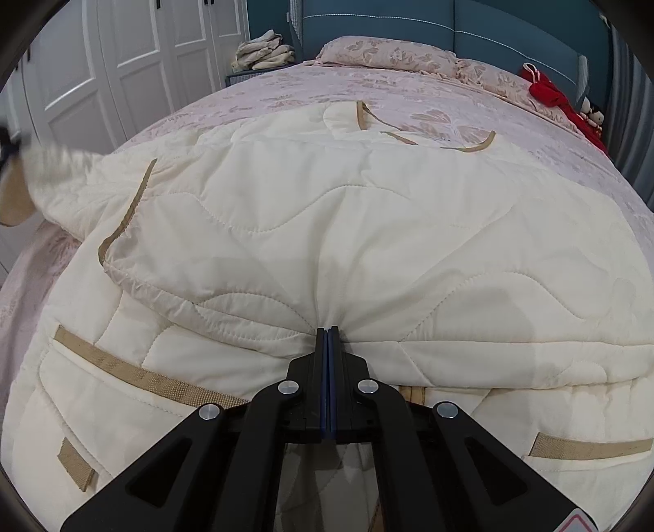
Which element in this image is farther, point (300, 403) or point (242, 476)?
point (300, 403)

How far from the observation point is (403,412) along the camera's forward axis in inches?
2.43

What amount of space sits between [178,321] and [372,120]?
12.41 inches

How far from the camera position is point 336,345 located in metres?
0.10

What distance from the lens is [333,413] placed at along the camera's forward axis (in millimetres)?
68

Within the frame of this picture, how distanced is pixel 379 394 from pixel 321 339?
1.55 inches

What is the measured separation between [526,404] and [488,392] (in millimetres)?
24

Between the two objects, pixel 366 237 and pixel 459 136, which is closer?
pixel 366 237

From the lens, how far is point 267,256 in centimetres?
12.6

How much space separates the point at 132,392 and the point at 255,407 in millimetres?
87

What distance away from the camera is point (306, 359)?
0.303 feet

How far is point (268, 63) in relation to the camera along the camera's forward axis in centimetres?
106.2

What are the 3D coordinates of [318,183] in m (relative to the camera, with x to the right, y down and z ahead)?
(-0.006, -0.057, 0.149)

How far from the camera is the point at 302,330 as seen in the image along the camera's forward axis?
116 mm

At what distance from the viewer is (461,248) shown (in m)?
0.12

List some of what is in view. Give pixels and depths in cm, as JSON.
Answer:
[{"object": "cream quilted coat", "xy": [368, 228], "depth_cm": 13.0}, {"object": "pink floral bed", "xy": [310, 85], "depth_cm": 48.1}]

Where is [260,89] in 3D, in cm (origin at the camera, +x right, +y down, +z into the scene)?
(-17.1, -47.0, 49.7)
